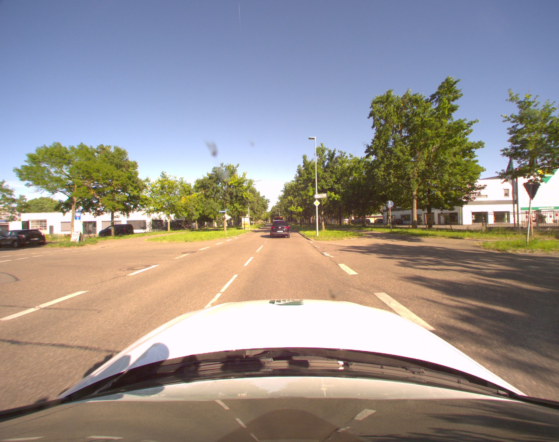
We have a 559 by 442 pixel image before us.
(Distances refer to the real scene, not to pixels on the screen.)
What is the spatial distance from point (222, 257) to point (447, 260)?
8695 millimetres

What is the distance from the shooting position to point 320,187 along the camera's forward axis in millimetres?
22376

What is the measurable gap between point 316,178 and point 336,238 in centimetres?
779

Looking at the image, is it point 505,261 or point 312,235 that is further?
point 312,235

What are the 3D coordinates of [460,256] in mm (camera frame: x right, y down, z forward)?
(7094, 1430, 8366)

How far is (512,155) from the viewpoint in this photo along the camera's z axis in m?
11.9

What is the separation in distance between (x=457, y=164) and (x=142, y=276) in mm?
20975

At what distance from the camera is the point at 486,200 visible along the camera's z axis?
3652 cm

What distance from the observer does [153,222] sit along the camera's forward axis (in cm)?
4402

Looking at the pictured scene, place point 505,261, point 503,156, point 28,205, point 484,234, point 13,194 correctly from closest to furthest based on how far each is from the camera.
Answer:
point 505,261
point 503,156
point 484,234
point 13,194
point 28,205

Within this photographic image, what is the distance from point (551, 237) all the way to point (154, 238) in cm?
3019

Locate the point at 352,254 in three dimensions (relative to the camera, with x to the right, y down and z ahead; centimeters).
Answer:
(305, 152, 920)

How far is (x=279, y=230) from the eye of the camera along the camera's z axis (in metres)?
18.2

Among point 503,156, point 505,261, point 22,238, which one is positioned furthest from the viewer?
point 22,238

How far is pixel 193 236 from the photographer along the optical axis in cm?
2277

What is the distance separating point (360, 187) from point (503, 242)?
18.7m

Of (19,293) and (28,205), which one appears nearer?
(19,293)

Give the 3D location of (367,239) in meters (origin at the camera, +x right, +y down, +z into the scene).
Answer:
(6.23, 1.45, 15.47)

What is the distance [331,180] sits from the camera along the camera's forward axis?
2161cm

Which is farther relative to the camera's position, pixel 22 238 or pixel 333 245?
pixel 22 238

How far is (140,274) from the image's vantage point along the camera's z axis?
6.75 m

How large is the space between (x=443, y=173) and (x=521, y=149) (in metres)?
4.53

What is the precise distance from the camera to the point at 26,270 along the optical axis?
8.03m
